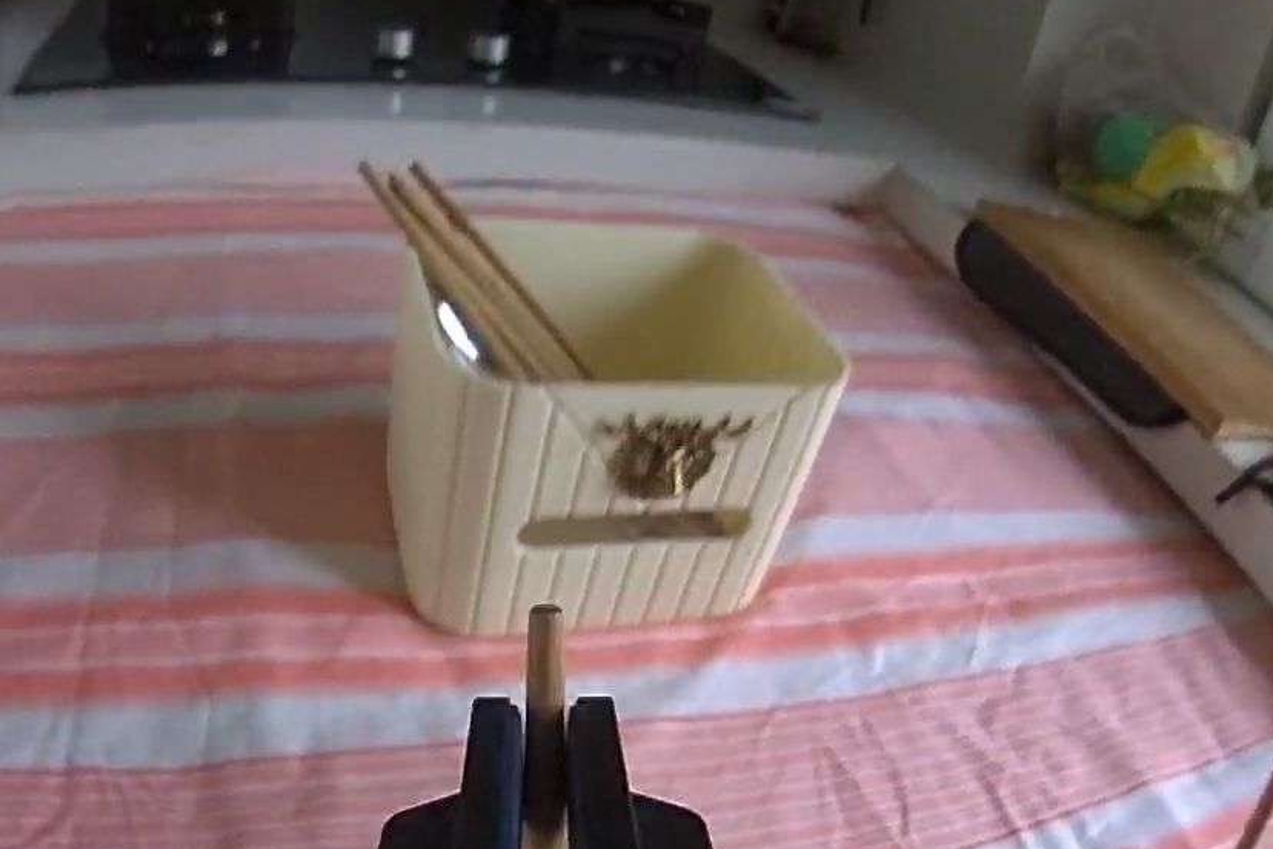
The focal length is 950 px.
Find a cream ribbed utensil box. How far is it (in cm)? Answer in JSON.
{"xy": [631, 497], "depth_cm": 35.1}
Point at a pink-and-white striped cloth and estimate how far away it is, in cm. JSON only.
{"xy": [49, 649], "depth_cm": 33.6}
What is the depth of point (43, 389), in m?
0.454
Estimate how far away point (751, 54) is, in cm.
109.0
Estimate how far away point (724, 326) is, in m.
0.436
